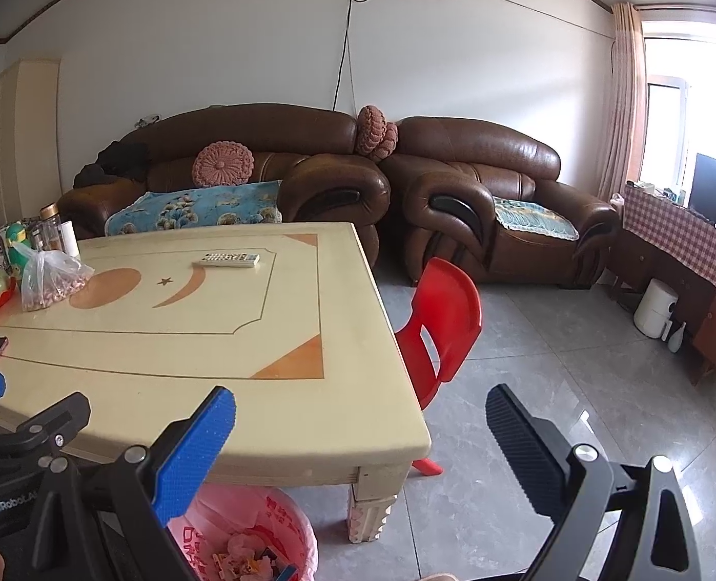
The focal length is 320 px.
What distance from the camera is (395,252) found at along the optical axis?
1.642 metres

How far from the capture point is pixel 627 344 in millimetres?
1232

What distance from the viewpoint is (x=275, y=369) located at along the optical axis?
412 millimetres

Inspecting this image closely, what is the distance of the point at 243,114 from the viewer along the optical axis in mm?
1625

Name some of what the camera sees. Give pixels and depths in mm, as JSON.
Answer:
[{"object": "red chair", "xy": [443, 323], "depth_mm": 650}]

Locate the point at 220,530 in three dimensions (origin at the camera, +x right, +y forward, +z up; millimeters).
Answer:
(-273, 443, -471)

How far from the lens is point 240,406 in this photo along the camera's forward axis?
0.348 metres

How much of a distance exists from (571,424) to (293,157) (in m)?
1.896

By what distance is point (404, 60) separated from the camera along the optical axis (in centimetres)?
173.1

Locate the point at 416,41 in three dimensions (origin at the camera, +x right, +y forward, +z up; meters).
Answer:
(0.406, 1.660, 1.746)

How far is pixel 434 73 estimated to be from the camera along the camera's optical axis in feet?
5.860

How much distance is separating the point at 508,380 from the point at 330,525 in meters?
0.803

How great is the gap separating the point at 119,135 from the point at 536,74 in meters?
3.267

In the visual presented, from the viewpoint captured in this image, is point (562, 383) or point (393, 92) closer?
point (562, 383)

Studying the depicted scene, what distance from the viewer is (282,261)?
71.3 centimetres

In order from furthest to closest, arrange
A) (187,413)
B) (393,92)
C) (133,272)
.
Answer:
(393,92)
(133,272)
(187,413)

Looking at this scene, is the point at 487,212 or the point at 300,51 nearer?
the point at 487,212

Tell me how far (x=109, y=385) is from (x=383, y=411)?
1.282ft
